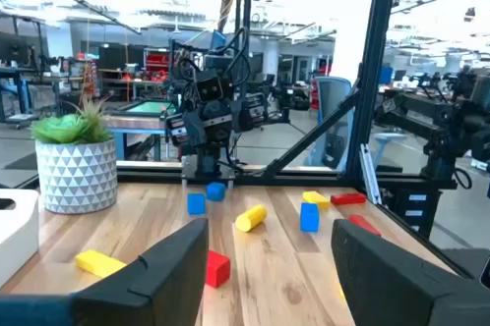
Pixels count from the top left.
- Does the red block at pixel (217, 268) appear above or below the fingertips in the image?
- Below
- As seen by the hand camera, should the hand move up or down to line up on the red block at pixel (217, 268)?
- Down
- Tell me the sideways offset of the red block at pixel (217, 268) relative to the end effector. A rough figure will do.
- 0.05 m left
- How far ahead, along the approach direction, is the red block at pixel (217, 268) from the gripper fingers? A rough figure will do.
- Around 0.24 m
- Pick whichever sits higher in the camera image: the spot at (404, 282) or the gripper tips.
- The gripper tips
